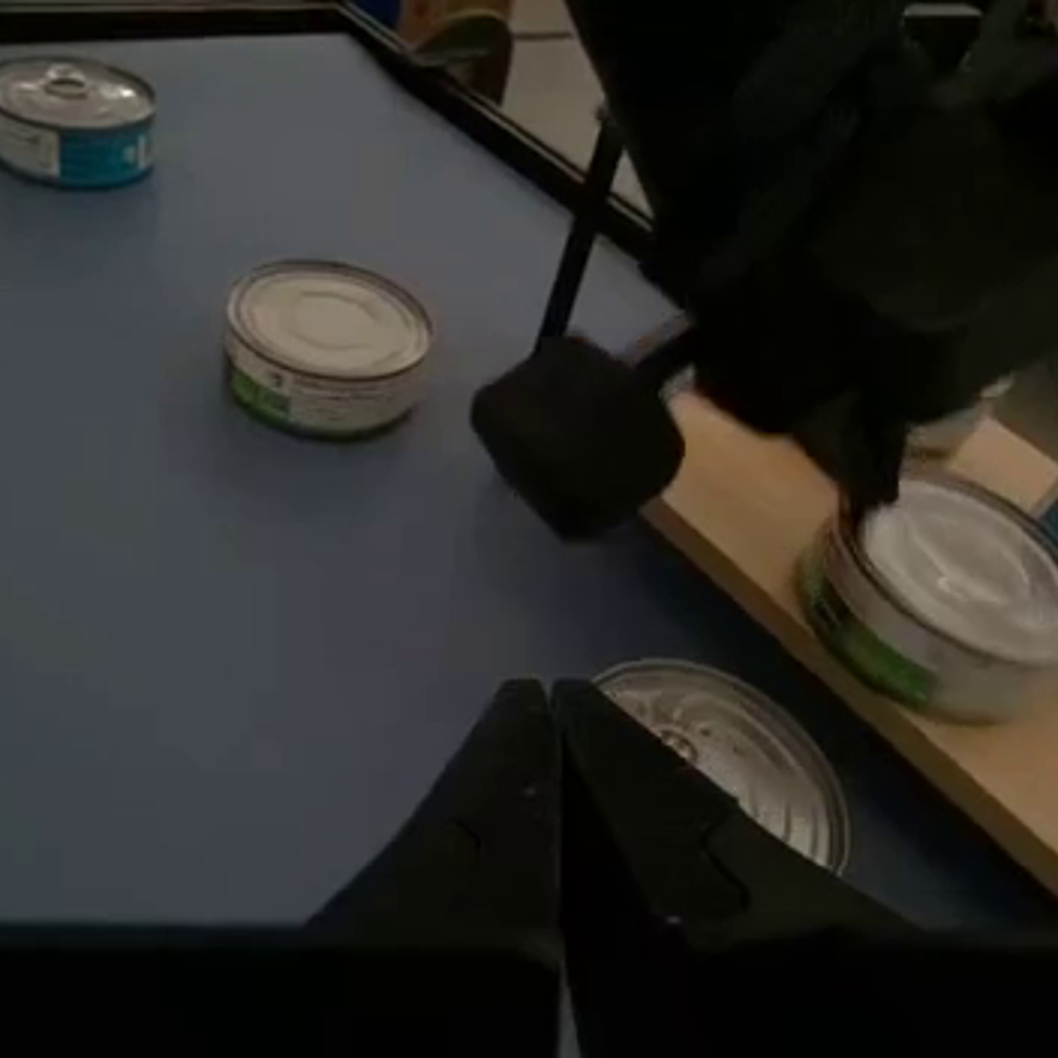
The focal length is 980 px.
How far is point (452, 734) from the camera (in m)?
0.305
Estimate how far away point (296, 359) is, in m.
0.373
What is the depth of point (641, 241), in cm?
56.3
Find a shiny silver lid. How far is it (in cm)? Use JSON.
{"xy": [61, 91], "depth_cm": 48.8}
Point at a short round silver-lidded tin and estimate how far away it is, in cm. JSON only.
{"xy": [728, 731], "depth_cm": 29.0}
